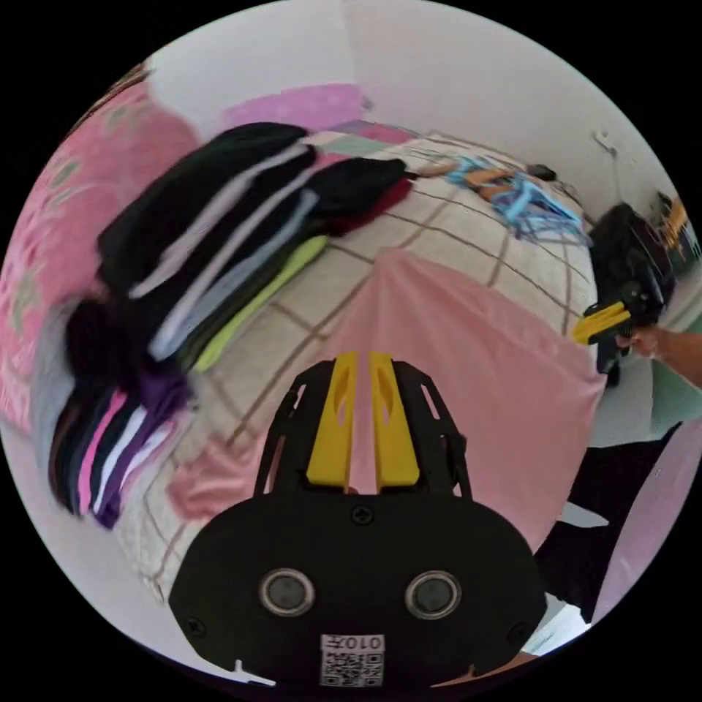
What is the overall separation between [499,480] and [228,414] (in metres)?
0.394

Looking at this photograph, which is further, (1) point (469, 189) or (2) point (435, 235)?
(1) point (469, 189)

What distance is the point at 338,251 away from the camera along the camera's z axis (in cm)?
37.1

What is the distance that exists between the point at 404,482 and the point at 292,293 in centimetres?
34.5

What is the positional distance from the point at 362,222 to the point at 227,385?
416 mm

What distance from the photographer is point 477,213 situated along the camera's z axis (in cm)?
38.7

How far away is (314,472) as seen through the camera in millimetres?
63

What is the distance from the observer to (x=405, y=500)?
0.163 ft

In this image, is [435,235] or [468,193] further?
[468,193]

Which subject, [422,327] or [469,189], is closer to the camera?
[422,327]

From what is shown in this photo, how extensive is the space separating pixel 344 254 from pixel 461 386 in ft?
1.016

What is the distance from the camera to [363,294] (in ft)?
1.041

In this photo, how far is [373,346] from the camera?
280 millimetres

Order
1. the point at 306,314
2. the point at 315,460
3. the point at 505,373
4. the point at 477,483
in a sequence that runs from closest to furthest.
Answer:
the point at 315,460
the point at 477,483
the point at 505,373
the point at 306,314

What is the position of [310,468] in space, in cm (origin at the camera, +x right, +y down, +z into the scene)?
(-1.5, 3.8, 6.4)

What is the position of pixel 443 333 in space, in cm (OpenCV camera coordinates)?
(13.0, -3.6, 27.7)

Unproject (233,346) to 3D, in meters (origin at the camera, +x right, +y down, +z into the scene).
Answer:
(-0.205, -0.020, 0.318)

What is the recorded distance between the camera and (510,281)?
30.1cm

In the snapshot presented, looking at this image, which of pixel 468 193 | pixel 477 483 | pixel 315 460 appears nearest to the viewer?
pixel 315 460

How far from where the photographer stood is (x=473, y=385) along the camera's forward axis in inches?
9.61

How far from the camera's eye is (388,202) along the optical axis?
15.87 inches

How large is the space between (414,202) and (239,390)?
1.882 feet

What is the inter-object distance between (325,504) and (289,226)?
1.084ft
